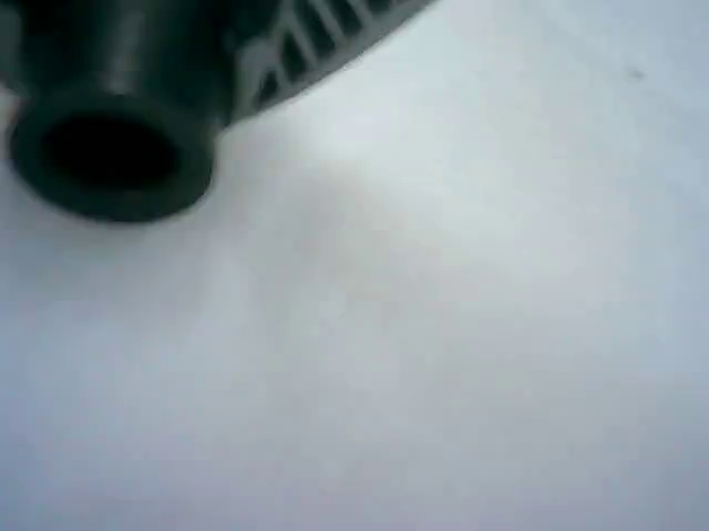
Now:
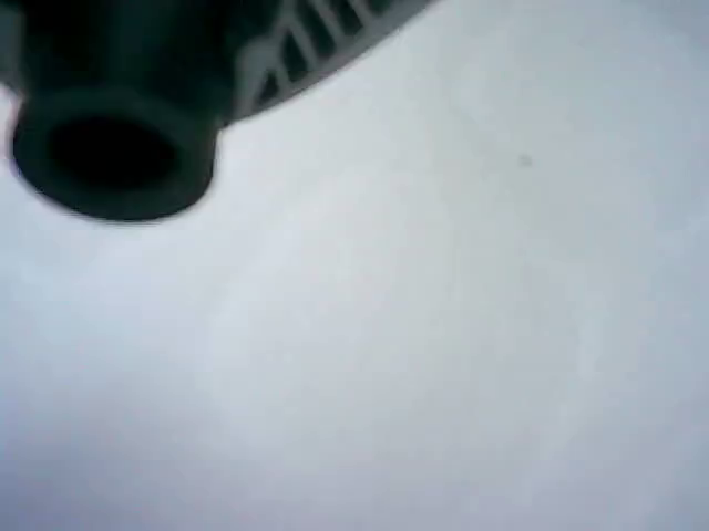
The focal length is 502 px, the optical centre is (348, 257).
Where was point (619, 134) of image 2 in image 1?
out of view
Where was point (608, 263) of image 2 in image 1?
out of view
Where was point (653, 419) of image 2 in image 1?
out of view
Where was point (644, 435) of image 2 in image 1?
out of view
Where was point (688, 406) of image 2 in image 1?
out of view
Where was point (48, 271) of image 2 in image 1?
out of view
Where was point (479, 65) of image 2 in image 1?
out of view
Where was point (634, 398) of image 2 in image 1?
out of view
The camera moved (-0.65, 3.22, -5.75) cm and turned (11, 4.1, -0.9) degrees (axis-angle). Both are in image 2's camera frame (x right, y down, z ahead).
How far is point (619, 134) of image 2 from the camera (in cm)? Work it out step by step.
Same point in image 1: out of view, so can't triangulate
Estimated depth ~ 17.9 cm
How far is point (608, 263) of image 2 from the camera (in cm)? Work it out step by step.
Same point in image 1: out of view, so can't triangulate
Estimated depth ~ 19.8 cm
